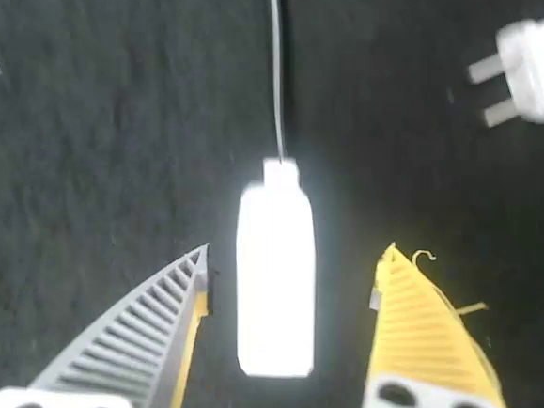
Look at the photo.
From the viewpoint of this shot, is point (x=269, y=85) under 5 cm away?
nope
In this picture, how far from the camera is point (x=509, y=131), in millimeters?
125 mm
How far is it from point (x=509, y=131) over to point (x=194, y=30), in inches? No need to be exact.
4 in
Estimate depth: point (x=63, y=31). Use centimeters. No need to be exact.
11 cm
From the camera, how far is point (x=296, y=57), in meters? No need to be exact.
0.12 m
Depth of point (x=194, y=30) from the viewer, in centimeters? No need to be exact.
11 cm
